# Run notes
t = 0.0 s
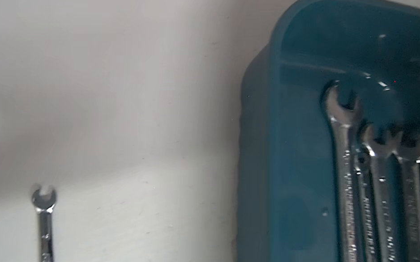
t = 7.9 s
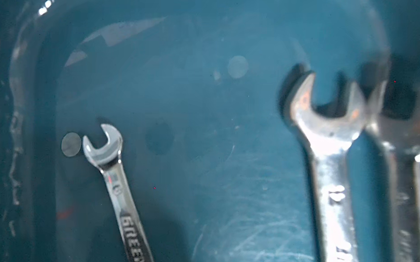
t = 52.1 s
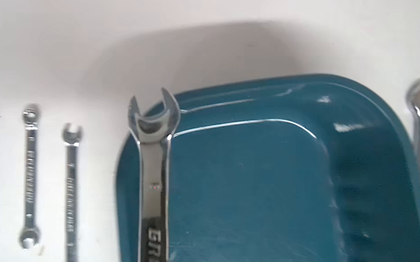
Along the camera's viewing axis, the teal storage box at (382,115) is 20.2 cm out.
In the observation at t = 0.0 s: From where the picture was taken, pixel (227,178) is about 21.8 cm away.
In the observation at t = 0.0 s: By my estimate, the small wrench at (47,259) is 16.9 cm from the camera.
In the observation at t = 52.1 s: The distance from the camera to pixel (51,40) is 21.8 cm.
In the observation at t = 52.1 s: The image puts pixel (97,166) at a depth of 21.9 cm.
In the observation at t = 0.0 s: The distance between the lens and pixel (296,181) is 23.4 cm.
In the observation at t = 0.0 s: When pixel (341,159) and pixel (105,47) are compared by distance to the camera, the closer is pixel (105,47).
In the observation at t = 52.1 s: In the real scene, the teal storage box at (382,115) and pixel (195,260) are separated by 15.0 cm, point to point.
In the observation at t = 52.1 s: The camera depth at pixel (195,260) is 22.3 cm.
